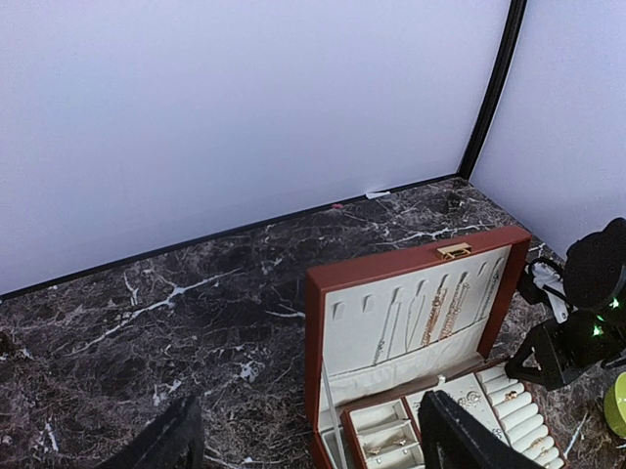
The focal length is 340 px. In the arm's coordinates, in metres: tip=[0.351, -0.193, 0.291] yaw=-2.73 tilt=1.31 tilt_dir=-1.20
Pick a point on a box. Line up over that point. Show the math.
Box: pixel (405, 321)
Spot straight below the gripper: below the image
Offset right in the image ≈ 0.102 m
Offset up in the image ≈ 0.134 m
Image right, in the arm's axes = (cos(yaw), sin(yaw)) = (cos(-2.73), sin(-2.73)) = (-0.916, -0.400)
Image up, in the arm's axes = (-sin(yaw), cos(yaw)) = (0.400, -0.916)
Move = offset right · image right + offset up · image up = 0.102 · (-0.916, -0.400) + 0.134 · (0.400, -0.916) = (-0.040, -0.164) m
New position = tip + move = (0.351, -0.193) + (-0.040, -0.164) = (0.311, -0.357) m
Distance to move = √((-0.040)² + (-0.164)²) = 0.169 m
Lined up already (within 0.02 m)? 0.169 ≥ 0.02, so no
